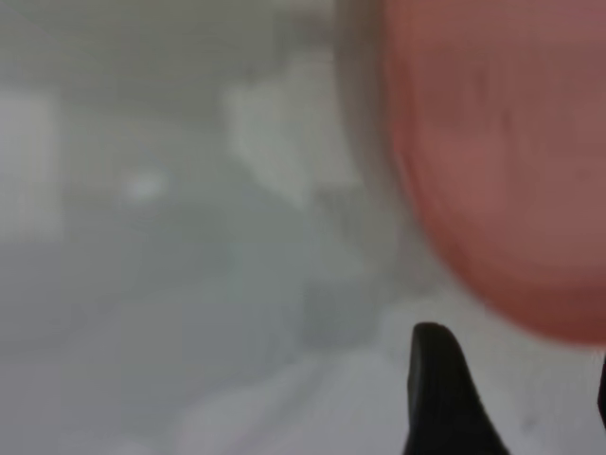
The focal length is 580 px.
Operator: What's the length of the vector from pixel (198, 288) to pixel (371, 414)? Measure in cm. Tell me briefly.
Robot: 8 cm
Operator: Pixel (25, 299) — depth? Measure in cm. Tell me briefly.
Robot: Depth: 17 cm.
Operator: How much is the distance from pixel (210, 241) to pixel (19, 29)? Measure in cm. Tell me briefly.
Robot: 8 cm or so.
